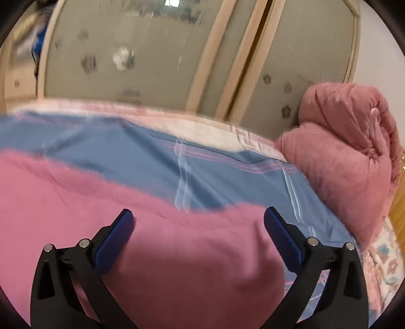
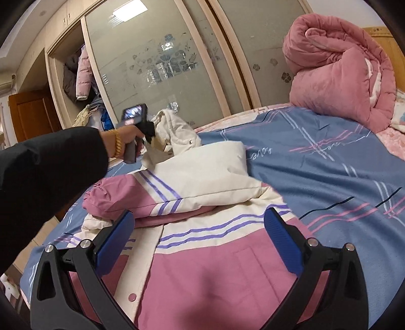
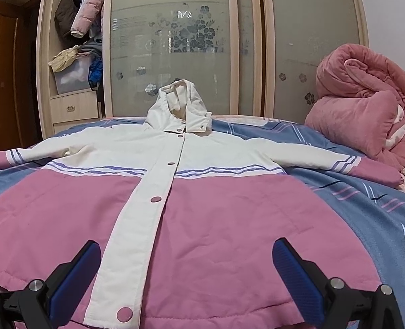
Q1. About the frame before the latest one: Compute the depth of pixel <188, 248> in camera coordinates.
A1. Approximately 8.0 inches.

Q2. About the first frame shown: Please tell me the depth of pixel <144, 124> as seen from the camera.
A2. Approximately 16.7 inches.

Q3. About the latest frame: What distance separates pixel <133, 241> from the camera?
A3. Approximately 7.7 inches.

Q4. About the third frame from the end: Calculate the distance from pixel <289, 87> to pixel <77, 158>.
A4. Approximately 34.7 inches.

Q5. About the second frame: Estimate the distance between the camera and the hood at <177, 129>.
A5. Approximately 20.4 inches.

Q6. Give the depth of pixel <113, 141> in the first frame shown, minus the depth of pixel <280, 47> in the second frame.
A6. -17.5 inches.

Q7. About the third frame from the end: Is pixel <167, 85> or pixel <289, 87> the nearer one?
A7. Pixel <167, 85>.

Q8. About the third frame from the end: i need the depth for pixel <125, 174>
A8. Approximately 9.2 inches.

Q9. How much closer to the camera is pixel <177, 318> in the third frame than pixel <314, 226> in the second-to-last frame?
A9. 1.3 inches.

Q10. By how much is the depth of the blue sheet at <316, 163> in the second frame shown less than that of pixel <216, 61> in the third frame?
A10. 32.8 inches.

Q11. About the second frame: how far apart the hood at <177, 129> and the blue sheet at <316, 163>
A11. Approximately 16.8 inches.

